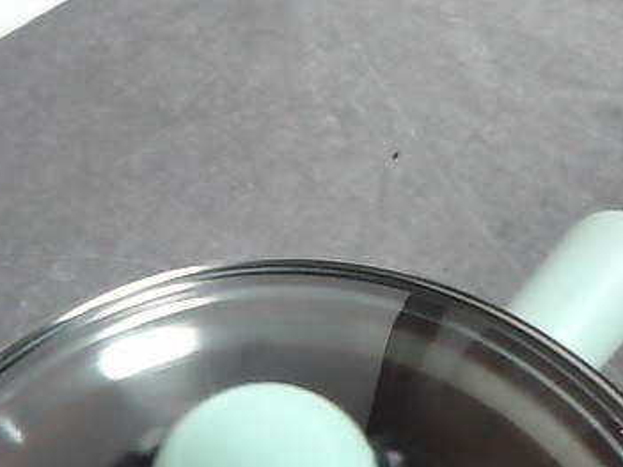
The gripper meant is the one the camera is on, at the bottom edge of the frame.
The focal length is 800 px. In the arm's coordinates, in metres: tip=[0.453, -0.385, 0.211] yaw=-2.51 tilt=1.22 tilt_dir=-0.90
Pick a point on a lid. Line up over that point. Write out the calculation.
Lid: pixel (45, 430)
Going straight down, the gripper lands at: (275, 462)
Offset right in the image: about -0.050 m
Offset up in the image: about 0.030 m
Image right, in the arm's axes = (cos(yaw), sin(yaw)) = (cos(-2.51), sin(-2.51)) = (-0.807, -0.590)
Image up, in the arm's axes = (-sin(yaw), cos(yaw)) = (0.590, -0.807)
Move = offset right * image right + offset up * image up = -0.050 * (-0.807, -0.590) + 0.030 * (0.590, -0.807) = (0.058, 0.005) m
Goal = tip + move = (0.453, -0.385) + (0.058, 0.005) = (0.511, -0.380) m
Length of the move = sqrt(0.058^2 + 0.005^2) = 0.058 m
Lined up to begin with (within 0.02 m)? 0.058 >= 0.02, so no
